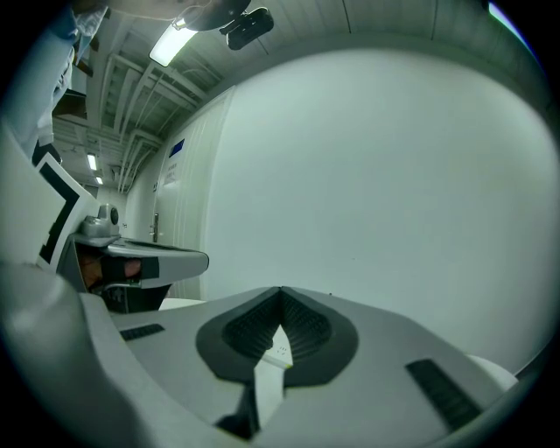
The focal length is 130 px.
Am I right that point [197, 155] is closer to the camera than point [356, 160], or not? Reply YES or NO. NO
camera to point [266, 120] distance pls
[cm] A rough figure will do. 46 centimetres
Tell me the distance from the viewpoint to the white wall at pixel [375, 174]. [cm] A rough figure will do. 30 centimetres
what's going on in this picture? it's a fisheye view from a grey gripper with black pads, facing a plain white wall, with a door and ceiling pipes off to the left.
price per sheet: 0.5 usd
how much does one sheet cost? one sheet costs 0.5 usd.
